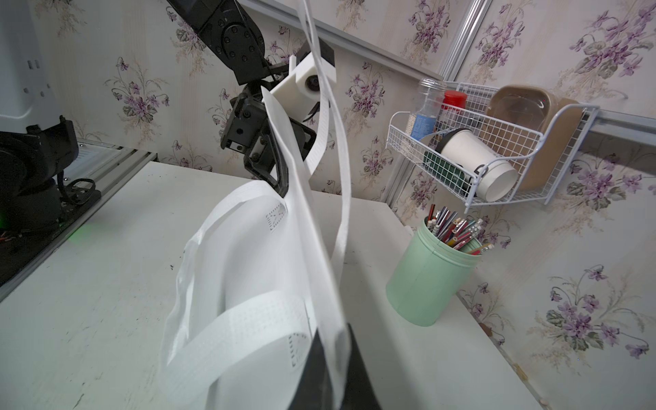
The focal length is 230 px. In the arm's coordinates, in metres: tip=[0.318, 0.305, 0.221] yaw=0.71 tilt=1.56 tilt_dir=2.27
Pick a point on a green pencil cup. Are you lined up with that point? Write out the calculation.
Green pencil cup: pixel (434, 268)
Going straight down, the gripper lands at: (331, 334)
Gap right in the picture ≈ 0.204 m
Gap up in the picture ≈ 0.218 m
Picture right, in the arm's axes = (cos(yaw), sin(yaw)) = (cos(0.71), sin(0.71)) = (0.758, 0.652)
Picture up, in the arm's axes = (-sin(yaw), cos(yaw)) = (-0.652, 0.758)
Move = gap right × picture right + gap up × picture up = 0.204 × (0.758, 0.652) + 0.218 × (-0.652, 0.758) = (0.012, 0.298) m
Goal = tip + move = (0.318, 0.305) + (0.012, 0.298) = (0.330, 0.603) m
Distance to move = √(0.012² + 0.298²) = 0.298 m
Lined up (within 0.02 m)? 0.298 ≥ 0.02, so no
